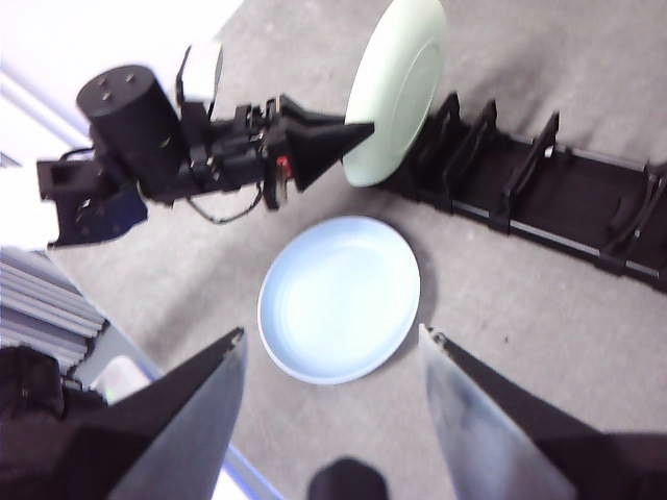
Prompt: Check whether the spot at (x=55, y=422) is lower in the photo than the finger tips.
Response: yep

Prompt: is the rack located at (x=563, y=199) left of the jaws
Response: nope

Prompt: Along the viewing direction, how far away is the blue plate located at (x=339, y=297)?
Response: 0.553 m

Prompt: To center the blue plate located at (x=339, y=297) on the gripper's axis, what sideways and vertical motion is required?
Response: left: 0.003 m, down: 0.182 m

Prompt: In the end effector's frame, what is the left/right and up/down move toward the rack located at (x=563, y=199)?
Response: right: 0.232 m, down: 0.059 m

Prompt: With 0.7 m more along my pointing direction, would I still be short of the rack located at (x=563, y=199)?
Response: nope

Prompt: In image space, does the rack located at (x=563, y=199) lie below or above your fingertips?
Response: above

